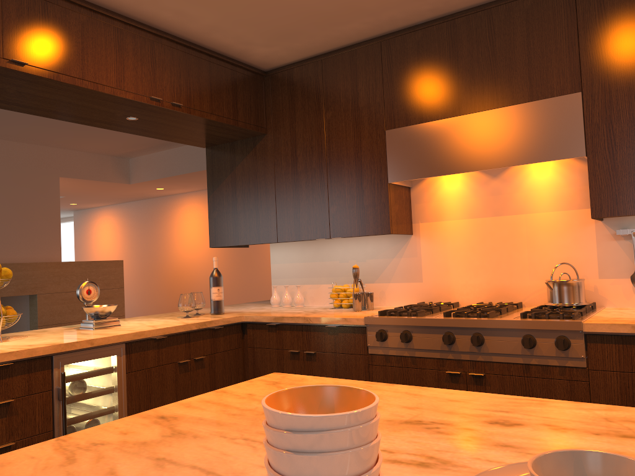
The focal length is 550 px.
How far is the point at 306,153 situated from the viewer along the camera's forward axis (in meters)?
3.64

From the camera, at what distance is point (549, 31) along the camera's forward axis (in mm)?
2772

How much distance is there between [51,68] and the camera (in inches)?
101

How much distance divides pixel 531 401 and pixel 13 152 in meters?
7.65

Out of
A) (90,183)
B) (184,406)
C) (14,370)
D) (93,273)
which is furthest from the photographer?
(90,183)

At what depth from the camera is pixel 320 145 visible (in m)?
3.57

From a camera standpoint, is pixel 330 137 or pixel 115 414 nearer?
pixel 115 414

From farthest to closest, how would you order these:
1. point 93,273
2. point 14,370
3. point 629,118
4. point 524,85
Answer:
point 93,273, point 524,85, point 629,118, point 14,370

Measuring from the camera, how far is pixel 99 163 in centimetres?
823

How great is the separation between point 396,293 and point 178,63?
195 cm

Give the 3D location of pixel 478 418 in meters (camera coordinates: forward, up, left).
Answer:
(1.04, -0.34, -0.30)

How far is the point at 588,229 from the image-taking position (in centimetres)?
294

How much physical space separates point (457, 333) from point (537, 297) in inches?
27.8

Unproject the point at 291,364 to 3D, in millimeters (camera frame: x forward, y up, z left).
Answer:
(3258, -748, 152)

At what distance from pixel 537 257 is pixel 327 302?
1.46m

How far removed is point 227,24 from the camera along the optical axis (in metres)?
3.11

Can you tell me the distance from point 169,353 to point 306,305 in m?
1.25

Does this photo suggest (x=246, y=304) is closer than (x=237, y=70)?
No

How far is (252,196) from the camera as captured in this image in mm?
3901

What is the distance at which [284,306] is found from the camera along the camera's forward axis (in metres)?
3.94

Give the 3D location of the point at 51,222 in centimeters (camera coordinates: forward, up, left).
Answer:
(756, 21, 366)

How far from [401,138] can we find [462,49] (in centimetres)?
58

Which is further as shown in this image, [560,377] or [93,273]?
[93,273]
